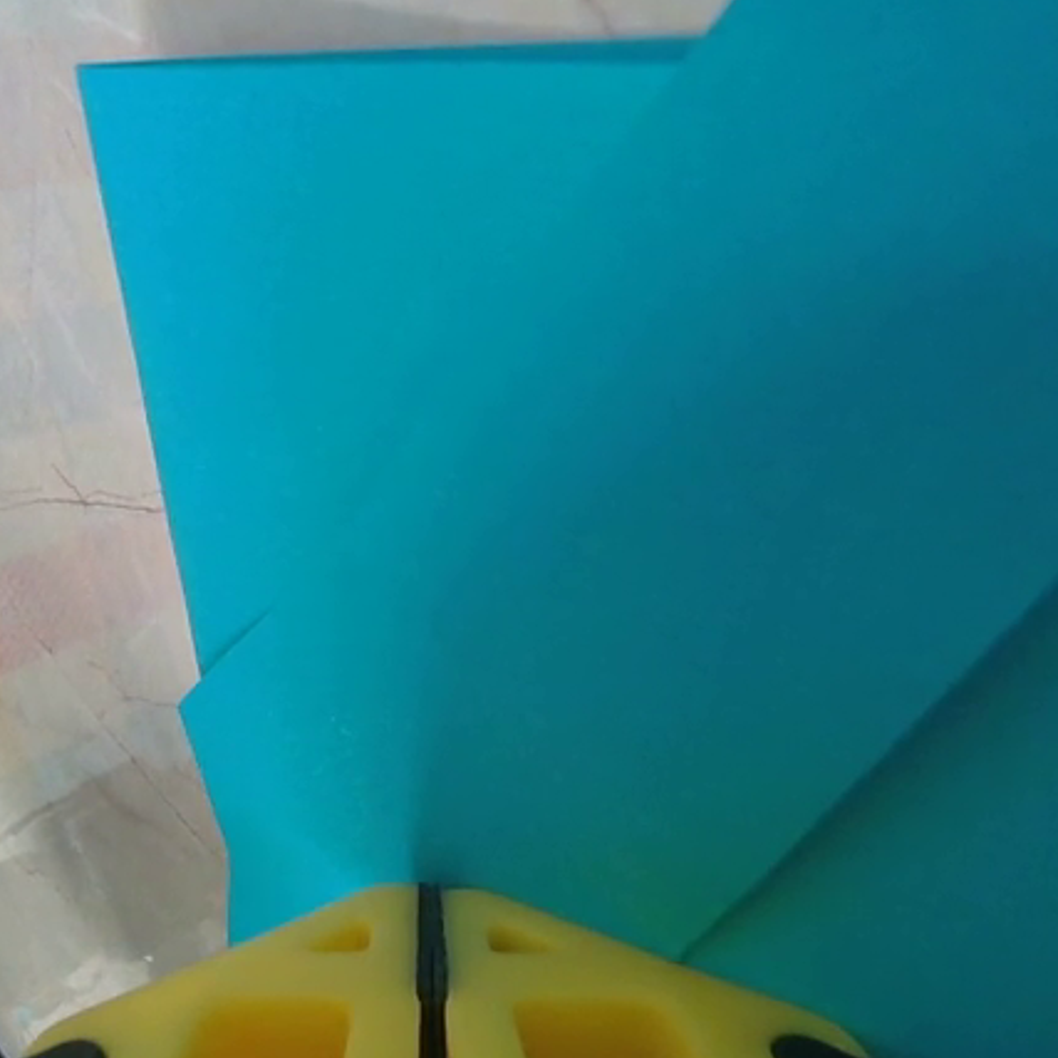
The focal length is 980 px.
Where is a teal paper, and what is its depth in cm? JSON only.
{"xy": [856, 353], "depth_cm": 4.6}
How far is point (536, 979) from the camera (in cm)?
7.1
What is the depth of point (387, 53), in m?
0.061
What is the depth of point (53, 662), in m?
0.152
